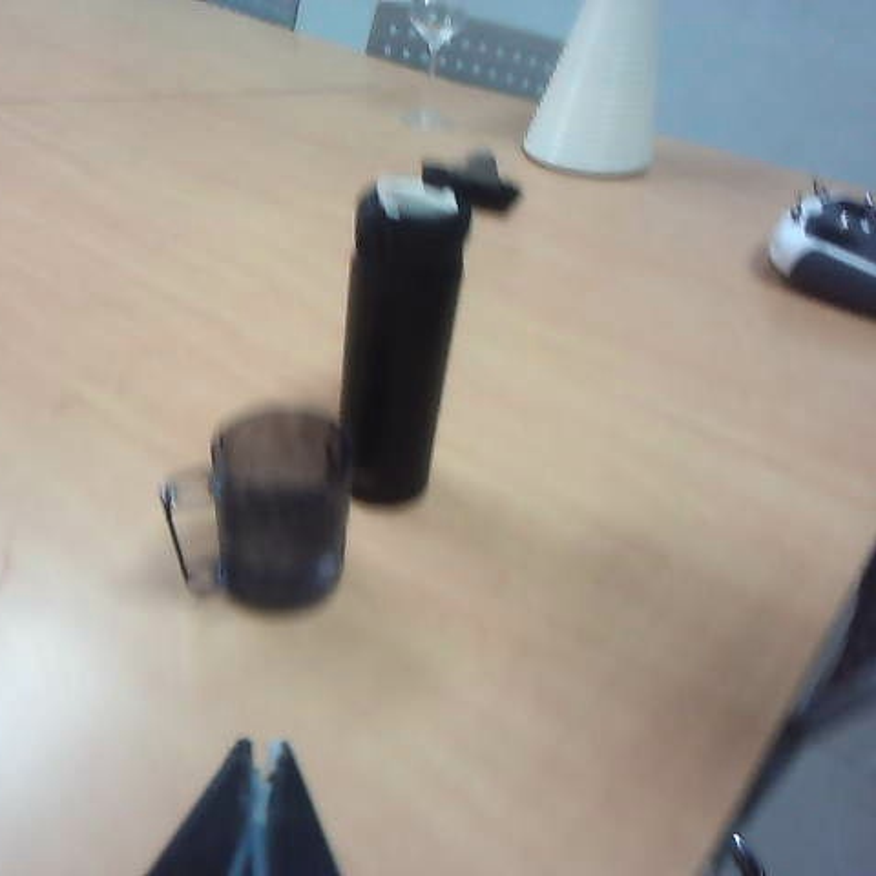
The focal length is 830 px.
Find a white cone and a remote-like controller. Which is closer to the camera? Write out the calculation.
White cone: at (595, 88), depth ≈ 100.3 cm
Remote-like controller: at (840, 254), depth ≈ 78.2 cm
Compare the depths: 78.2 < 100.3
Closer to the camera: remote-like controller
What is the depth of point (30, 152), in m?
1.009
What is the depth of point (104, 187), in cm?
93.8
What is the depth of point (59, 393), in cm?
62.4
